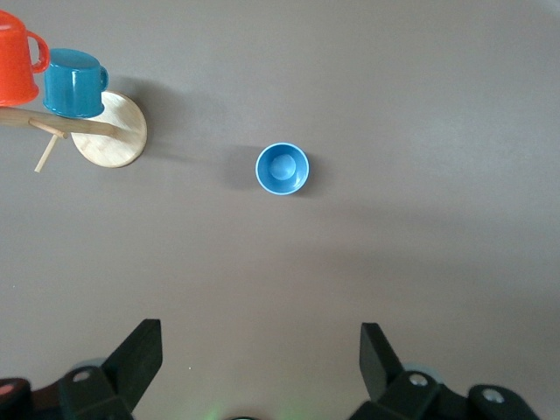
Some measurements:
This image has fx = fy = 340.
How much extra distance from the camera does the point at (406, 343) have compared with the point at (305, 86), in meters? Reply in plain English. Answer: The range offset of the point at (406, 343) beyond the point at (305, 86) is 0.089 m.
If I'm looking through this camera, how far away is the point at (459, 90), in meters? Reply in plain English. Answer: In this image, the depth of the point at (459, 90) is roughly 0.582 m.
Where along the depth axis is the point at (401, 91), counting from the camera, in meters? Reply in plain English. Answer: The depth at the point at (401, 91) is 0.583 m.
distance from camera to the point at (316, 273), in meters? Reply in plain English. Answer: Measured from the camera, the point at (316, 273) is 0.643 m away.
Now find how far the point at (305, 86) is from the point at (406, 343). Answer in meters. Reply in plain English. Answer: The vector from the point at (406, 343) to the point at (305, 86) has a length of 0.527 m.
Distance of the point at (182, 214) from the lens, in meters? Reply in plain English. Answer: In this image, the depth of the point at (182, 214) is roughly 0.623 m.
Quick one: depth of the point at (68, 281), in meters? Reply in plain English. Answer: Relative to the camera, the point at (68, 281) sits at a depth of 0.646 m.
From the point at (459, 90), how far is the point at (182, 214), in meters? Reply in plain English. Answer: From the point at (459, 90) to the point at (182, 214) it is 0.537 m.
